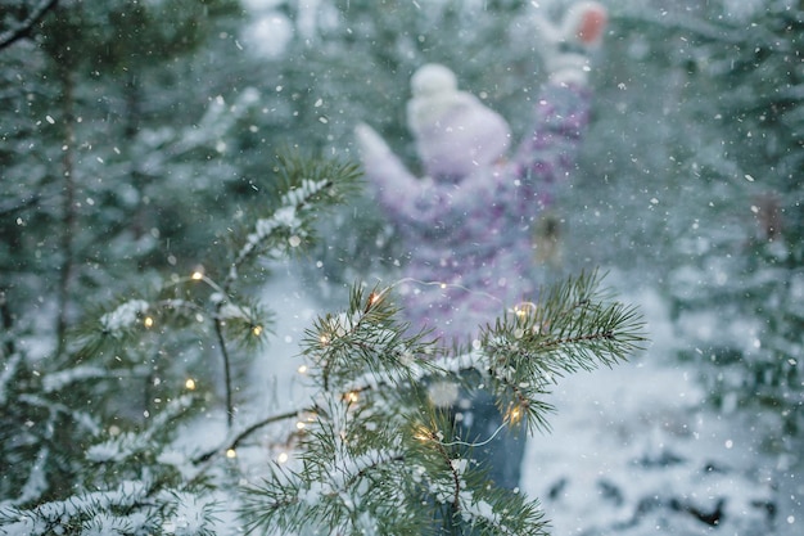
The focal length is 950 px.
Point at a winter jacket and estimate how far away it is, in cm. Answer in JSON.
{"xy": [474, 217], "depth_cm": 220.9}
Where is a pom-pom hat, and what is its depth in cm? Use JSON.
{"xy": [452, 126], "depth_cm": 207.0}
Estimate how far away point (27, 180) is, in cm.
207.1
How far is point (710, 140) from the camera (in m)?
2.862
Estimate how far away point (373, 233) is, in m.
2.862
